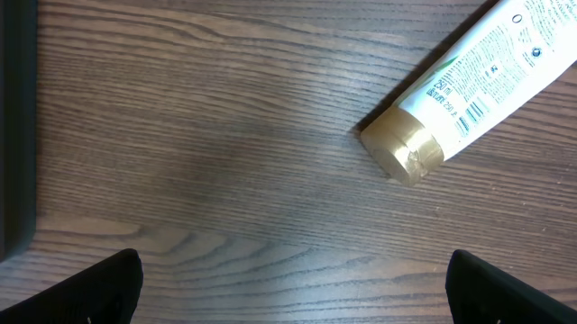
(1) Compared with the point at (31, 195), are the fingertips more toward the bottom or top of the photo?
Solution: The fingertips are nearer the bottom of the photo than the point at (31, 195).
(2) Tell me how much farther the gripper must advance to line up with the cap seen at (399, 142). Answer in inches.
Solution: I'd say 3.5 in.
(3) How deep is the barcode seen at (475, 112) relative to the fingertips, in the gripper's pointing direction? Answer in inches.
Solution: Around 3.8 in to go.
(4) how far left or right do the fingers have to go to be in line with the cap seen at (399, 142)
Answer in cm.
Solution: About 6.5 cm to the right.
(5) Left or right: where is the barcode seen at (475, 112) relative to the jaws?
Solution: That's right.
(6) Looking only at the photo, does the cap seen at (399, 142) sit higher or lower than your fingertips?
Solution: The cap seen at (399, 142) is higher in the photo.
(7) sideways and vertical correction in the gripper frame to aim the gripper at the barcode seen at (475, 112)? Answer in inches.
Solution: Shift 4.3 in to the right and 0.9 in up.
